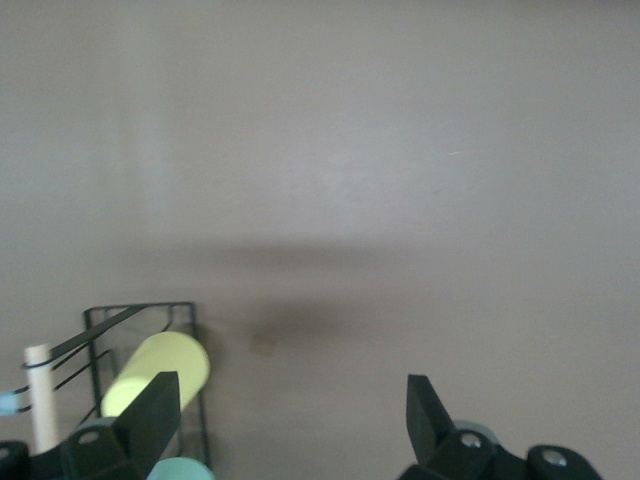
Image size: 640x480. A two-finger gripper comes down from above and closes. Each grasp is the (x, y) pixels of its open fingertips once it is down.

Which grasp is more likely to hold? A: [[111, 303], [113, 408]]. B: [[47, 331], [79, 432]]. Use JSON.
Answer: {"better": "B", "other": "misses"}

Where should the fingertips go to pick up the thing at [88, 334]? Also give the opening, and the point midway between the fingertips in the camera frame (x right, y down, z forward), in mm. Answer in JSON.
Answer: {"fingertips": [[60, 330], [63, 433]], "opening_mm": 90, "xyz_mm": [-218, 118, 321]}

